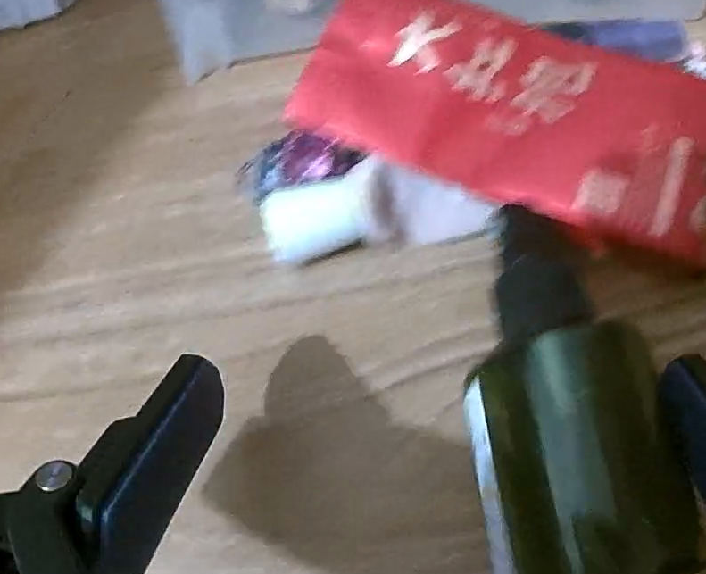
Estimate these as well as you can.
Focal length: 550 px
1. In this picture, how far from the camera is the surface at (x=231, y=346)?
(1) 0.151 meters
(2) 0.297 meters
(1) 0.151 meters
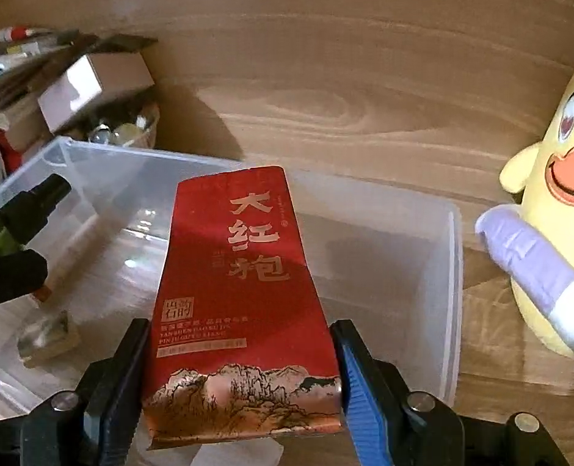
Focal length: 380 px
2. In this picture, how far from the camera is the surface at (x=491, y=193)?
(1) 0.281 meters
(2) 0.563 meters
(1) 0.281 meters
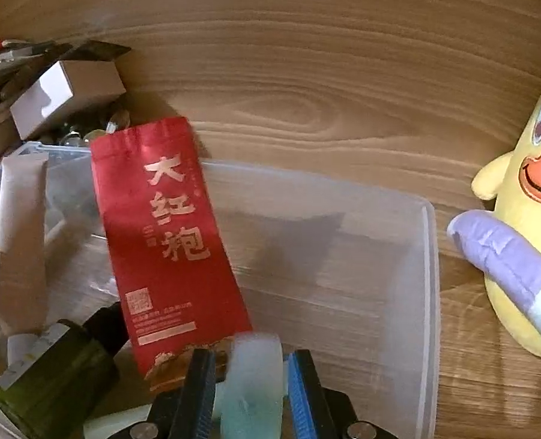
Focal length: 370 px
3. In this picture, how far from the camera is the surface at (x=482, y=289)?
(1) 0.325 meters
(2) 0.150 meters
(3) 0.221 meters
(3) 0.221 meters
